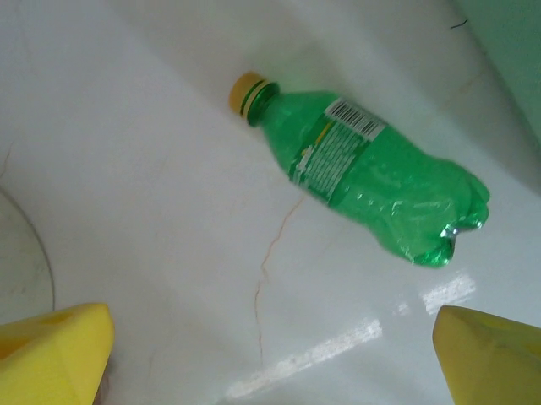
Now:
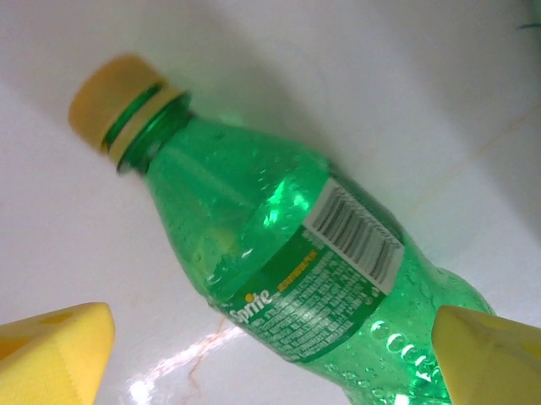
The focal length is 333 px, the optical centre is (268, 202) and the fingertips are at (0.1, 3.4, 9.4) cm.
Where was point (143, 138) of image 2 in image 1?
[255, 103]
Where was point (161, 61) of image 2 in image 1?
[260, 69]
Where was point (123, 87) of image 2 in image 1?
[247, 84]
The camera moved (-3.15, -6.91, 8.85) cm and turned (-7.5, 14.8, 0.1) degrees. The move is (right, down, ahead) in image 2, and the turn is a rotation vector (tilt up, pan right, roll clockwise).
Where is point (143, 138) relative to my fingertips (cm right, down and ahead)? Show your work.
Match in image 1: (255, 103)
Lens distortion: small
With the camera's turn undone = (255, 103) rotated by (7.5, -14.8, -0.1) degrees = (163, 47)
Shift in y = 47 − 138 = -91 px
Pixels from centre = 47 − 202 = -155 px
Depth = (focal length × move down − pixels from centre × move ahead) / shift = (333 × (-6.91) − (-155) × 8.85) / (-91) = (-2301.03 − (-1371.75)) / (-91) = -929.28 / (-91) = 10.2 cm
Right of the camera = (x − centre x) × depth / focal length = (143 − 268) × 10.2 / 333 = -3.8 cm
Down from the camera = (y − centre y) × depth / focal length = (138 − 202) × 10.2 / 333 = -2.0 cm
Offset = (right, down, depth) − fingertips = (-3.8, -2.0, 10.2) − (0.1, 3.4, 9.4) = (-3.9, -5.4, 0.8) cm
Between the fingers? no
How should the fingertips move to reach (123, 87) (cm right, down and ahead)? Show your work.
Match in image 1: (247, 84)
Lens distortion: small
With the camera's turn undone = (247, 84) rotated by (7.5, -14.8, -0.1) degrees = (153, 24)
Shift in y = 24 − 87 = -63 px
Pixels from centre = 24 − 202 = -178 px
Depth = (focal length × move down − pixels from centre × move ahead) / shift = (333 × (-6.91) − (-178) × 8.85) / (-63) = (-2301.03 − (-1575.3)) / (-63) = -725.73 / (-63) = 11.5 cm
Right of the camera = (x − centre x) × depth / focal length = (123 − 268) × 11.5 / 333 = -5.0 cm
Down from the camera = (y − centre y) × depth / focal length = (87 − 202) × 11.5 / 333 = -4.0 cm
Offset = (right, down, depth) − fingertips = (-5.0, -4.0, 11.5) − (0.1, 3.4, 9.4) = (-5.1, -7.4, 2.1) cm
Between the fingers? no
